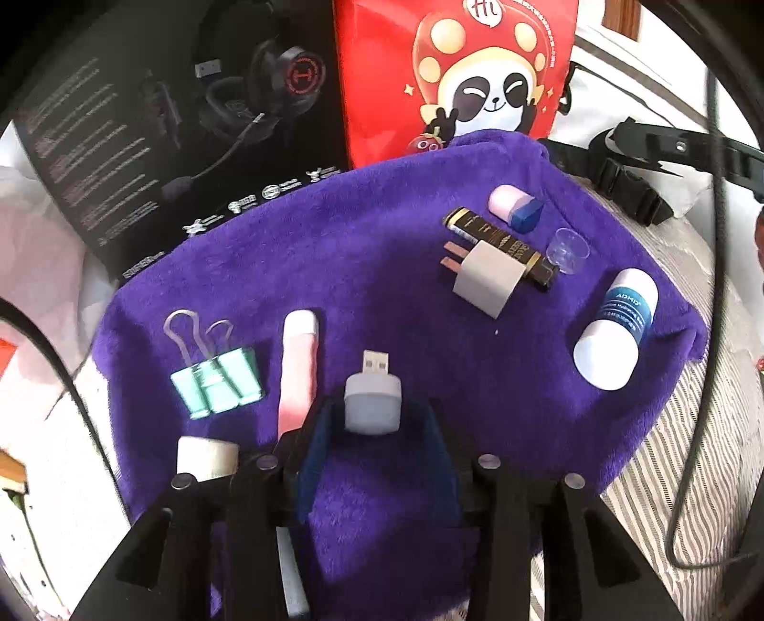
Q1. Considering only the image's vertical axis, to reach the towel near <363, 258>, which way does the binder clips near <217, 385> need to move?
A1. Up.

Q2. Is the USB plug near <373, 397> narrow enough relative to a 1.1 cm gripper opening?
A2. No.

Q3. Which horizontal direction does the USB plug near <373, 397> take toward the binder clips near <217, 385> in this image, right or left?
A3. Left.

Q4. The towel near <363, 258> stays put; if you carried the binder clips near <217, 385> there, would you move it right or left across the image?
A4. Right.

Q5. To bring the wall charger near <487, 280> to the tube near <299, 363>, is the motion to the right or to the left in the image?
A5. Left.

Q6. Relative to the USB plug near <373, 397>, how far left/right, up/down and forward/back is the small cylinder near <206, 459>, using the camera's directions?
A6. Left: 6.6 cm, down: 2.5 cm, back: 1.8 cm.

